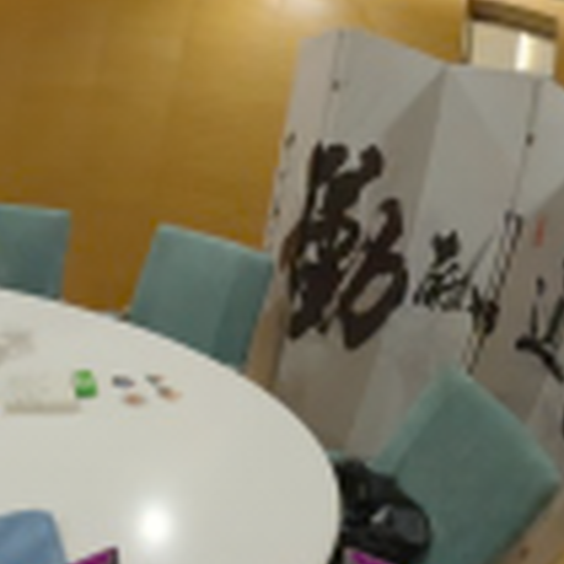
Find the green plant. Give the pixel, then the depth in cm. I'd need a view that shows the green plant, and this one doesn't.
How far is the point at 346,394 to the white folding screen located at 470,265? 79 cm
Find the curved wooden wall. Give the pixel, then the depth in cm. 120,104, 271 cm
